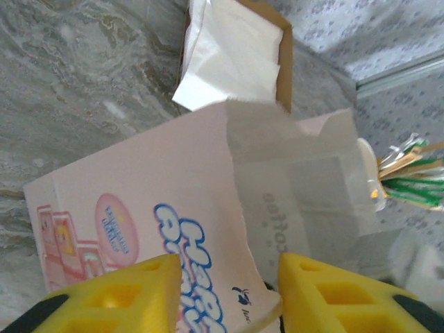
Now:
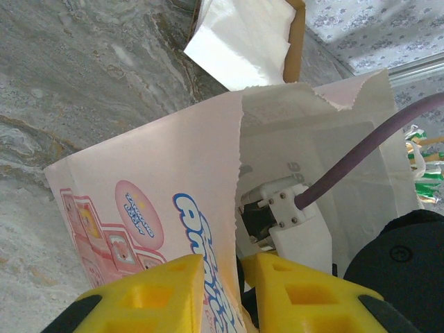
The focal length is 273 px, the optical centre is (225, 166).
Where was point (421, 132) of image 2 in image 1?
[421, 140]
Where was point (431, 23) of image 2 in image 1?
[424, 24]
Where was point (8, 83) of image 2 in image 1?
[11, 159]
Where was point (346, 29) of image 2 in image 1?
[337, 39]
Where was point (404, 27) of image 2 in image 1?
[397, 31]
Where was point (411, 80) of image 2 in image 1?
[410, 79]
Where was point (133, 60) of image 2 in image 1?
[125, 113]
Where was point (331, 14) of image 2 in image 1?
[320, 27]
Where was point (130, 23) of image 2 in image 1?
[118, 77]
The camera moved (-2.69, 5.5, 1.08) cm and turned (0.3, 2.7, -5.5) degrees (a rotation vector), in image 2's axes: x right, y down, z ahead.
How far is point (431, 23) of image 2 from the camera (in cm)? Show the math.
Same point in image 1: (424, 24)
Lens distortion: small
Without the rotation = (424, 24) rotated by (-0.3, -2.7, 5.5) degrees = (416, 49)
Disparity in y = 49 - 23 = 26 px
Pixels from centre = 49 - 166 = -117 px
Depth = (focal length * move down - pixels from centre * move ahead) / disparity = (273 * 5.5 - (-117) * 1.08) / 26 = (1501.5 - (-126.36)) / 26 = 1627.86 / 26 = 62.6 cm
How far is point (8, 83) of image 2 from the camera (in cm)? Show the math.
Same point in image 1: (11, 159)
Lens distortion: small
Without the rotation = (11, 159) rotated by (-0.3, -2.7, 5.5) degrees = (-9, 138)
Disparity in y = 138 - 83 = 55 px
Pixels from centre = 138 - 166 = -28 px
Depth = (focal length * move down - pixels from centre * move ahead) / disparity = (273 * 5.5 - (-28) * 1.08) / 55 = (1501.5 - (-30.24)) / 55 = 1531.74 / 55 = 27.8 cm
